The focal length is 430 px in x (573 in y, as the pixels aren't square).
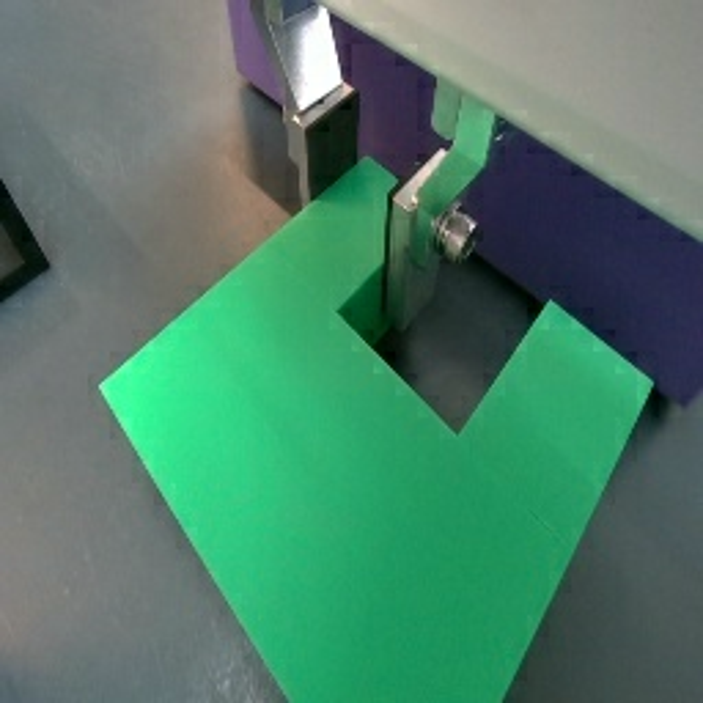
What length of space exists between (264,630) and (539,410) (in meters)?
0.077

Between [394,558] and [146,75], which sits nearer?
[394,558]

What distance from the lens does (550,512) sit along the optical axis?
9.9cm

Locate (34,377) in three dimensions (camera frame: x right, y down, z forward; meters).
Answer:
(-0.108, 0.007, 0.149)

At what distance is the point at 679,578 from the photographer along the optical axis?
124 millimetres

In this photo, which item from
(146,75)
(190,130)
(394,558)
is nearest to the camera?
(394,558)

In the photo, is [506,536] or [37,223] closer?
[506,536]

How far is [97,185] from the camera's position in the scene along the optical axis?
0.193 metres

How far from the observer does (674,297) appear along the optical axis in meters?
0.126

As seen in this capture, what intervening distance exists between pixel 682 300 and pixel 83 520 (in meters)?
0.184

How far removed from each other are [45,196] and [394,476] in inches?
7.26

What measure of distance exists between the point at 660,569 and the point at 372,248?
0.112 metres

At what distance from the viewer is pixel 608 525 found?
0.130 meters

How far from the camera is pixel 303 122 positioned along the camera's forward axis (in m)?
0.132

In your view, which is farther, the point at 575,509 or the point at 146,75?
the point at 146,75

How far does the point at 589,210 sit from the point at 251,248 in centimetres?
12.3

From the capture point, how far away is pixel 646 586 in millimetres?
122

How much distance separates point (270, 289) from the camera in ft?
0.420

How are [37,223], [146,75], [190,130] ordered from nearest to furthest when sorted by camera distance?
[37,223] → [190,130] → [146,75]

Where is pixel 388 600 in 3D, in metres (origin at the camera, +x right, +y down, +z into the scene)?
(0.010, 0.040, 0.091)

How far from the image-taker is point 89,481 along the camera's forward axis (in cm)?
13.3

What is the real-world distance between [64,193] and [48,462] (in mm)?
102

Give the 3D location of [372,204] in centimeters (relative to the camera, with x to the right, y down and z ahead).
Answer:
(1.0, -3.7, 14.5)
